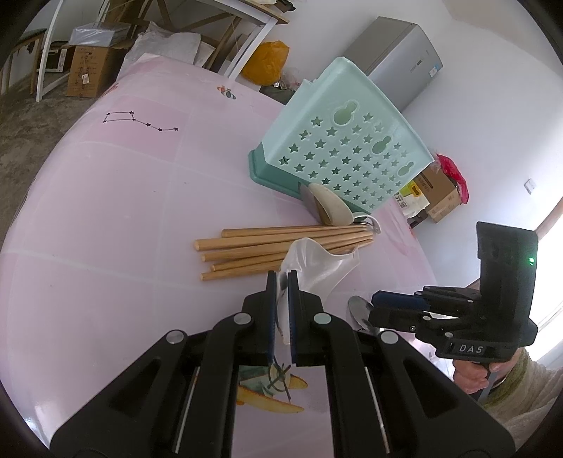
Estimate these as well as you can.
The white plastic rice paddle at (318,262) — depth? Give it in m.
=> That's 0.151 m.
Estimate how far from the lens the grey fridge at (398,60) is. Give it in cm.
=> That's 120.5 cm.
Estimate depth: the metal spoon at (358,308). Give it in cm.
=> 18.2 cm, roughly.
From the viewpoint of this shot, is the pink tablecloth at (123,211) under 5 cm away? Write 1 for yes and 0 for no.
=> 0
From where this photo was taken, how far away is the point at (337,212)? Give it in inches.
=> Roughly 8.6 in from the viewpoint.
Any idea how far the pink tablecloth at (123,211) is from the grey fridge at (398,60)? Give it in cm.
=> Somewhere around 203.1 cm.
